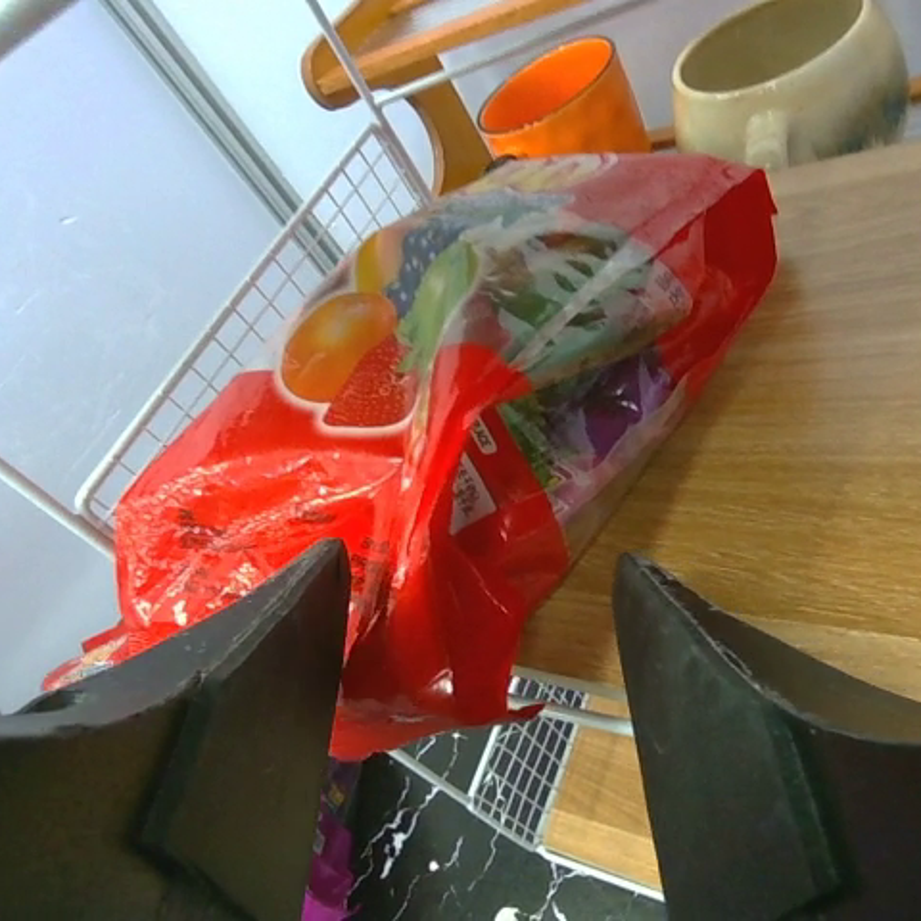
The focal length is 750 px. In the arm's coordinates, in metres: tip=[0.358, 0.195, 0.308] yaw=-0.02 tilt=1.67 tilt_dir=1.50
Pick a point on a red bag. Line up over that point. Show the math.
Red bag: at (459, 403)
Going straight down, the gripper lands at: (472, 566)
Error right in the image ≈ 0.014 m
Error up in the image ≈ 0.009 m
Image right, in the arm's axes = (cos(yaw), sin(yaw)) = (cos(-0.02), sin(-0.02)) = (1.000, -0.020)
Image up, in the arm's axes = (-sin(yaw), cos(yaw)) = (0.020, 1.000)
Move = error right × image right + error up × image up = 0.014 × (1.000, -0.020) + 0.009 × (0.020, 1.000) = (0.014, 0.009) m
Goal = tip + move = (0.358, 0.195) + (0.014, 0.009) = (0.372, 0.204) m
Distance to move = √(0.014² + 0.009²) = 0.017 m
Lined up already (within 0.02 m)? 0.017 < 0.02, so yes
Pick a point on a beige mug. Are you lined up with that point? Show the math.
Beige mug: at (801, 81)
Going straight down, the gripper lands at: (472, 566)
Error right in the image ≈ 0.126 m
Error up in the image ≈ 0.233 m
Image right, in the arm's axes = (cos(yaw), sin(yaw)) = (cos(-0.02), sin(-0.02)) = (1.000, -0.020)
Image up, in the arm's axes = (-sin(yaw), cos(yaw)) = (0.020, 1.000)
Move = error right × image right + error up × image up = 0.126 × (1.000, -0.020) + 0.233 × (0.020, 1.000) = (0.131, 0.230) m
Goal = tip + move = (0.358, 0.195) + (0.131, 0.230) = (0.489, 0.425) m
Distance to move = √(0.131² + 0.230²) = 0.265 m
Lined up (within 0.02 m)? 0.265 ≥ 0.02, so no
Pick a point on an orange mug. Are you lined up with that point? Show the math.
Orange mug: at (570, 104)
Going straight down, the gripper lands at: (472, 566)
Error right in the image ≈ 0.035 m
Error up in the image ≈ 0.327 m
Image right, in the arm's axes = (cos(yaw), sin(yaw)) = (cos(-0.02), sin(-0.02)) = (1.000, -0.020)
Image up, in the arm's axes = (-sin(yaw), cos(yaw)) = (0.020, 1.000)
Move = error right × image right + error up × image up = 0.035 × (1.000, -0.020) + 0.327 × (0.020, 1.000) = (0.042, 0.326) m
Goal = tip + move = (0.358, 0.195) + (0.042, 0.326) = (0.400, 0.521) m
Distance to move = √(0.042² + 0.326²) = 0.329 m
Lined up (within 0.02 m)? 0.329 ≥ 0.02, so no
